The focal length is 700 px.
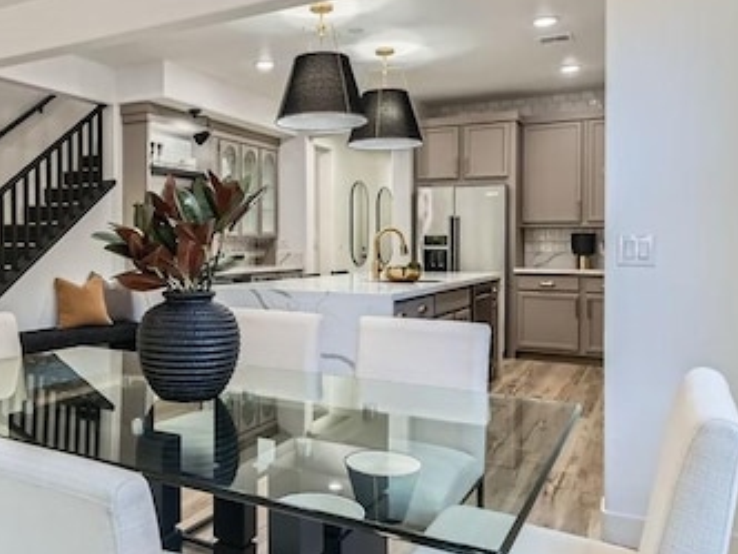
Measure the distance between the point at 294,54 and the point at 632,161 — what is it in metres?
3.53

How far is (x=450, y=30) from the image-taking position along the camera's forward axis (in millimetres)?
5087

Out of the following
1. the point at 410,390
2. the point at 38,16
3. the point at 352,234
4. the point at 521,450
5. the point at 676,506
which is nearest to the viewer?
the point at 676,506

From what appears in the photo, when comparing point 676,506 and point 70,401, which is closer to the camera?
point 676,506

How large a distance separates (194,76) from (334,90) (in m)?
2.64

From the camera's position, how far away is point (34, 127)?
19.8 feet

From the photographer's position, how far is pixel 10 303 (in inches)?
197

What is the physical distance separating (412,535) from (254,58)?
5.07 metres

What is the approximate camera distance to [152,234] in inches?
76.6

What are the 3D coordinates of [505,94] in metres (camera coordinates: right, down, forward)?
(1.38, -1.91, 7.51)

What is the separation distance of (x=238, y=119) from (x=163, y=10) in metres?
3.25

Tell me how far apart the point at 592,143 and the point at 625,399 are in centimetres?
503

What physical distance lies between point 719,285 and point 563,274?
15.0 feet

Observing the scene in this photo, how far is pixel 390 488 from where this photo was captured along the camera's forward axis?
1461 millimetres

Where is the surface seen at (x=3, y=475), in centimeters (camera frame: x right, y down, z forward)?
(-48, 26, 86)

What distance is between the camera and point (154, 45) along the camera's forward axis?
202 inches

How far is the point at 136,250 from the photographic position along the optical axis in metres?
1.94

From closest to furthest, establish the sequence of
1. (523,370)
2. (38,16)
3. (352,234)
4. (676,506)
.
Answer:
(676,506) → (38,16) → (523,370) → (352,234)

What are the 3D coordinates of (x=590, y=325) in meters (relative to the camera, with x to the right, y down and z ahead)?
(2.04, 0.45, 7.04)

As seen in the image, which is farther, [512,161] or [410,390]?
[512,161]

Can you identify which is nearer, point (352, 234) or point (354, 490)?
point (354, 490)

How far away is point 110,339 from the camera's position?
520 cm

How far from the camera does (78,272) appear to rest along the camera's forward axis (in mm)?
5684
